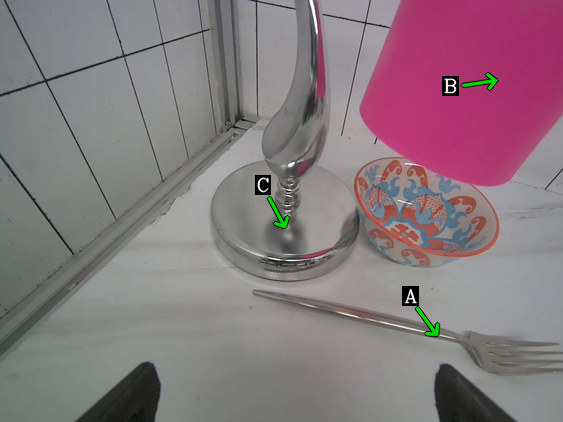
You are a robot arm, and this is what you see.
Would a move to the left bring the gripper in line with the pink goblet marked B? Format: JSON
{"answer": false}
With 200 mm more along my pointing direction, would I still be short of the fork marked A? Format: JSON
{"answer": false}
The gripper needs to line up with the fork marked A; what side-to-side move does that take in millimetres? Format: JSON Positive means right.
{"right_mm": 103}
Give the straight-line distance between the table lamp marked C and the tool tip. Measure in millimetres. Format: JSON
{"answer_mm": 147}
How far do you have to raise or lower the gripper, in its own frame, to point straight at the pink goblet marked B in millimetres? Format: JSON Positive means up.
{"up_mm": 92}
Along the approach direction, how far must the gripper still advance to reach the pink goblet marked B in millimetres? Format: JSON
{"answer_mm": 48}
